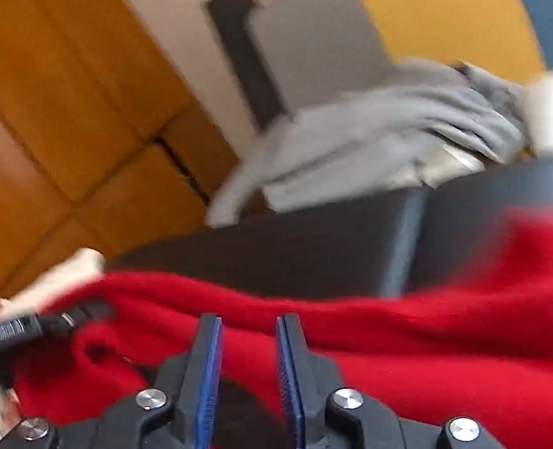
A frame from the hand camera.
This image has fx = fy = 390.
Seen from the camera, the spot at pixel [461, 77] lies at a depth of 28 in.
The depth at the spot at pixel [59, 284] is 20 in.
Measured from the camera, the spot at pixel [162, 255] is 32 in away.
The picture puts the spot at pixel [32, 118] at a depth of 40 in.
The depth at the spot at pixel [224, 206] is 35 in.
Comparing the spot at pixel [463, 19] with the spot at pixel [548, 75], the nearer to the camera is the spot at pixel [548, 75].
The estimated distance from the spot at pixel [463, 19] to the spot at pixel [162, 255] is 34 in.
